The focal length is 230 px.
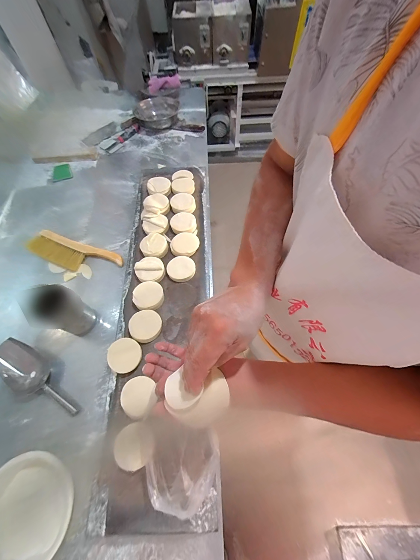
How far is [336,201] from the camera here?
0.19m

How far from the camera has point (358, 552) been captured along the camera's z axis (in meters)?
1.00

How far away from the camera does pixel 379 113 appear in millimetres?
163

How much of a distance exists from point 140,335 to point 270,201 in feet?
1.56

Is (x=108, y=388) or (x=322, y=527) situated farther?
(x=322, y=527)

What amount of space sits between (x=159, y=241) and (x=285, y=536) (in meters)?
1.44

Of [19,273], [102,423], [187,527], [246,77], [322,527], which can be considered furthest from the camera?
[246,77]

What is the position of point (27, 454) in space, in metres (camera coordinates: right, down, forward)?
(-0.396, 0.378, 0.492)

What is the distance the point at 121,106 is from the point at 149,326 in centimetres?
123.7

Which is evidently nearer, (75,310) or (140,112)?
(75,310)

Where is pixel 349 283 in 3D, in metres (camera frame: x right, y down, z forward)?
(0.135, 0.003, 0.220)

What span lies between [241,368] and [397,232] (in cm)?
25.3

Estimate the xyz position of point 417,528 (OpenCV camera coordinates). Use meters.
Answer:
(0.955, 1.144, 1.047)

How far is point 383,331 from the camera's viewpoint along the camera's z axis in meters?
0.23

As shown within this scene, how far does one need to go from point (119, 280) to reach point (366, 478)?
1558mm

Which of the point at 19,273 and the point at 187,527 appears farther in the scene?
the point at 19,273

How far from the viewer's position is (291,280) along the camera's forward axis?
293 mm

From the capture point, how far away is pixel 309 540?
104.8 cm

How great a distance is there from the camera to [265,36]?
1643 mm

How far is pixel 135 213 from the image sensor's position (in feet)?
2.90

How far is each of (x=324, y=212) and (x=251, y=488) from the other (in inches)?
54.05

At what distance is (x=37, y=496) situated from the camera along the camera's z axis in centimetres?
49.7

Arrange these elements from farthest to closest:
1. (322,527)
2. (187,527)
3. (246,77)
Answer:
(246,77) → (322,527) → (187,527)
